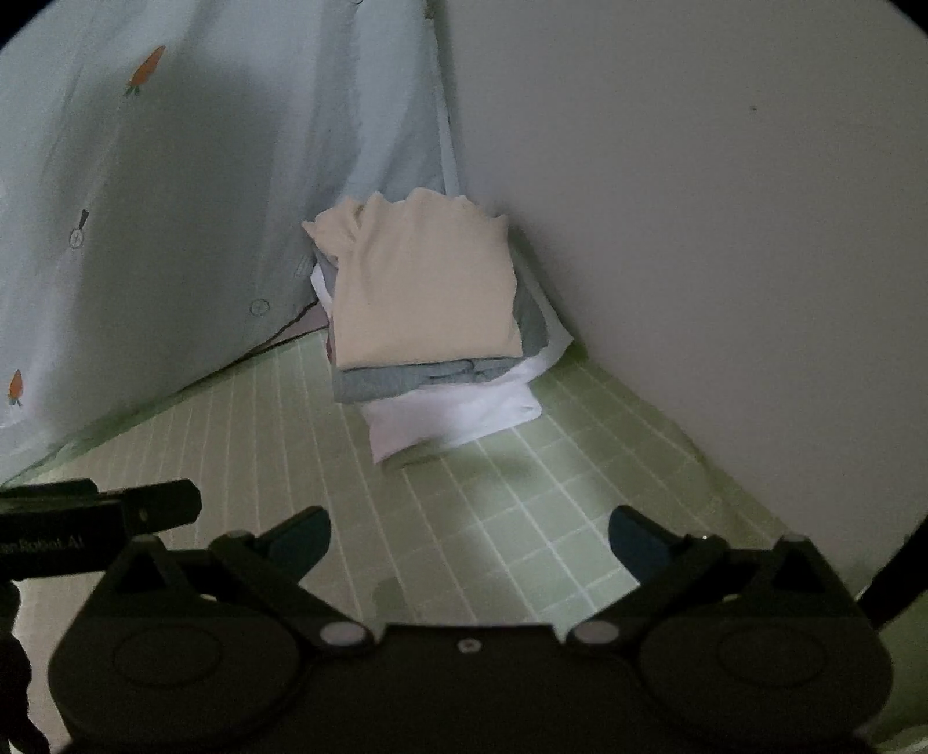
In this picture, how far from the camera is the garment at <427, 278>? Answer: Around 38.3 cm.
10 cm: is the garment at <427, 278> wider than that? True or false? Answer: True.
